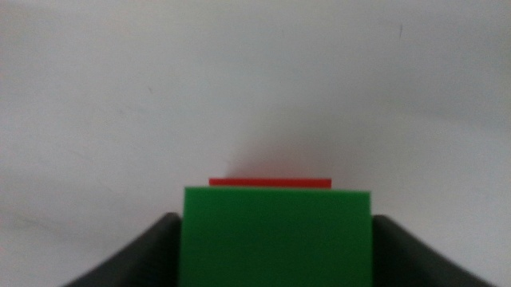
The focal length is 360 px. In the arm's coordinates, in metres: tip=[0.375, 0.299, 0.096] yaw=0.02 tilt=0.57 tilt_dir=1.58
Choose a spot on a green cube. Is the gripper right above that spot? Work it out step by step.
Green cube: at (270, 237)
Spot straight below the gripper: (272, 242)
Error right in the image ≈ -0.002 m
Error up in the image ≈ 0.002 m
Image right, in the arm's axes = (cos(yaw), sin(yaw)) = (cos(0.02), sin(0.02)) = (1.000, 0.020)
Image up, in the arm's axes = (-sin(yaw), cos(yaw)) = (-0.020, 1.000)
Move = error right · image right + error up · image up = -0.002 · (1.000, 0.020) + 0.002 · (-0.020, 1.000) = (-0.002, 0.002) m
Goal = tip + move = (0.375, 0.299) + (-0.002, 0.002) = (0.373, 0.301) m
Length of the move = √((-0.002)² + 0.002²) = 0.003 m
Lined up (within 0.02 m)? 0.003 < 0.02, so yes
